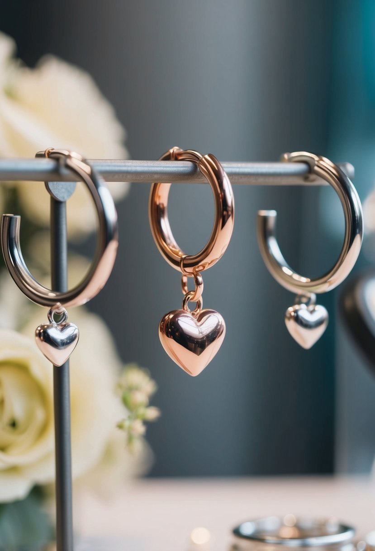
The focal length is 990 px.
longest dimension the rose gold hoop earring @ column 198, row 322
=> 3.0cm
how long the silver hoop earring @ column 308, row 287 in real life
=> 2.9cm
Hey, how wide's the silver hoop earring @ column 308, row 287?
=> 1.5cm
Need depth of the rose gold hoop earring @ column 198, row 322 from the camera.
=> 13.6cm
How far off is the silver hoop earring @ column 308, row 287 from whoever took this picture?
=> 15.5cm
